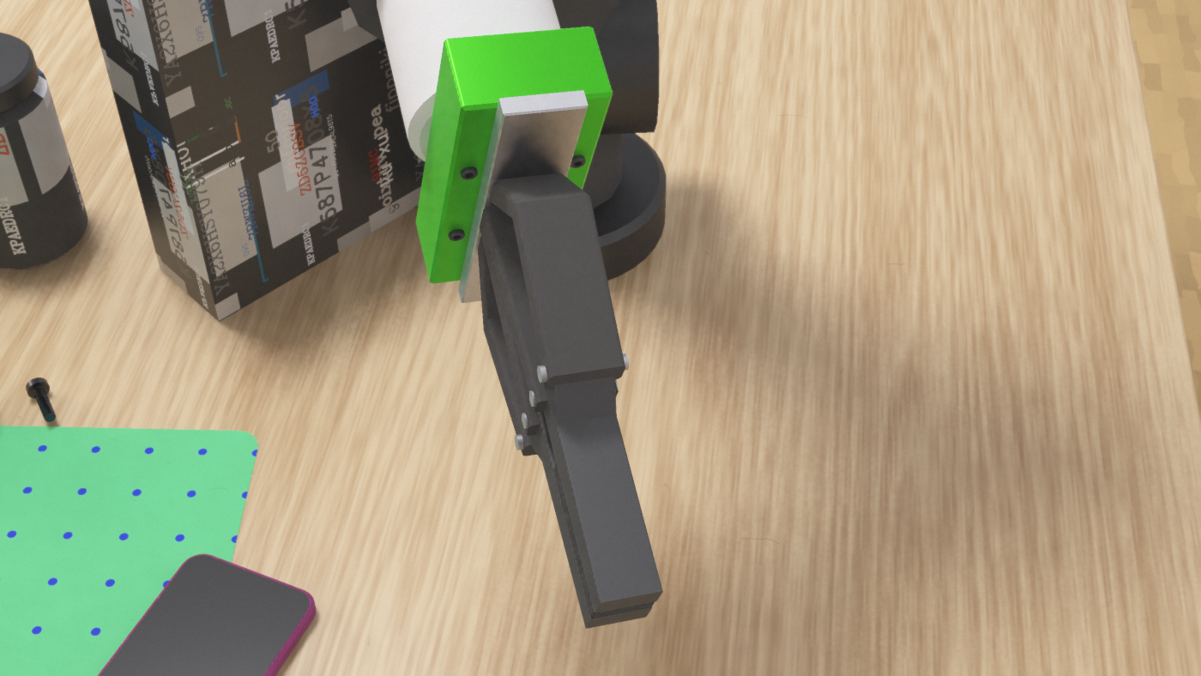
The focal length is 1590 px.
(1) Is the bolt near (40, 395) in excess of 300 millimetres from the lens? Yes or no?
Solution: Yes.
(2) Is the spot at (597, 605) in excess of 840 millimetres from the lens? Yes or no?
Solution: No.
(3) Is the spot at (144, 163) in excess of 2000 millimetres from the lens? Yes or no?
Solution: No.
